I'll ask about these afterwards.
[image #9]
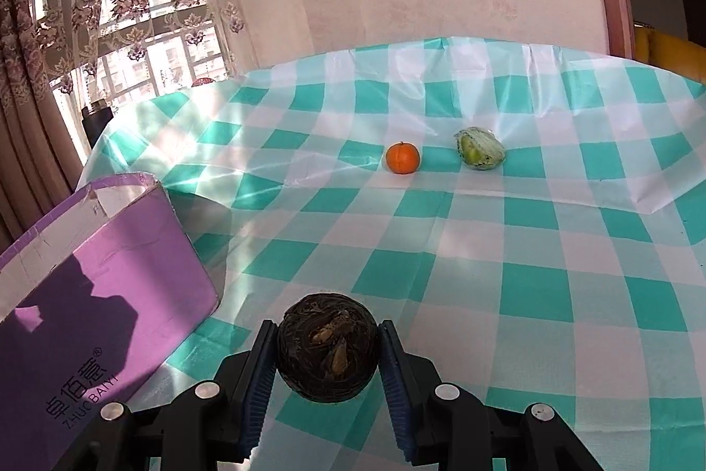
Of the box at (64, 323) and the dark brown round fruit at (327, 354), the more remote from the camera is the box.
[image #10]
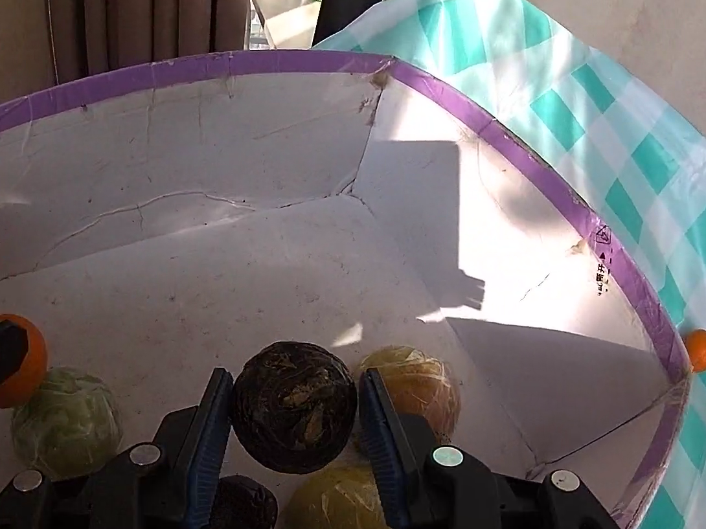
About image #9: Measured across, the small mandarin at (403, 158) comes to 4.8 centimeters.
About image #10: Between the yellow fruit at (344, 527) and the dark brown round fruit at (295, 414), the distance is 7.8 centimeters.
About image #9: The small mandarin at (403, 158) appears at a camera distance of 38.7 centimeters.
